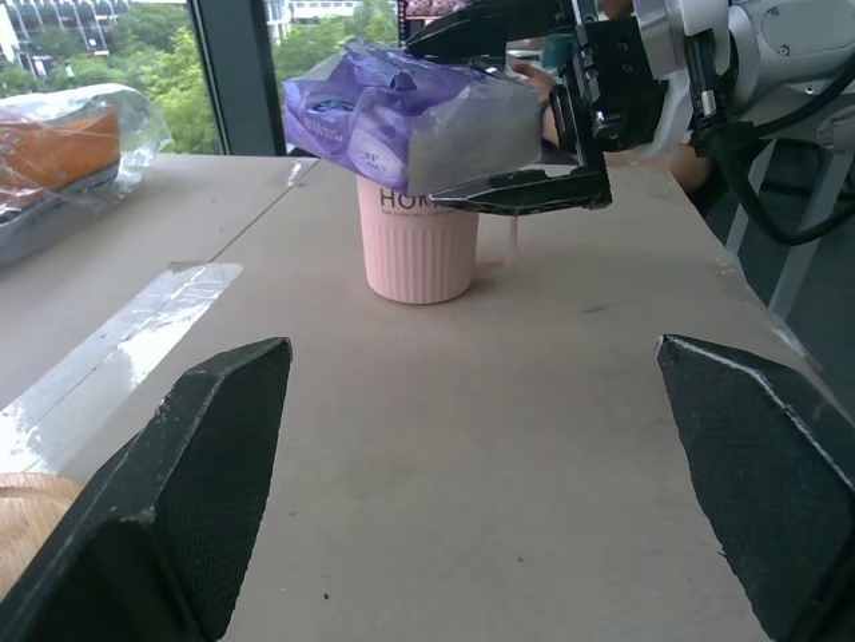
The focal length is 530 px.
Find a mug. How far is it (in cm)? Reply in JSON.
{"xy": [416, 242], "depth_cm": 33.6}
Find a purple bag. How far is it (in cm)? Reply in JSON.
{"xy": [401, 113], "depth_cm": 23.6}
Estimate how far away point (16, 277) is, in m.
0.41
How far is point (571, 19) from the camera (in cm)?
24.3
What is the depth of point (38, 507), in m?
0.21
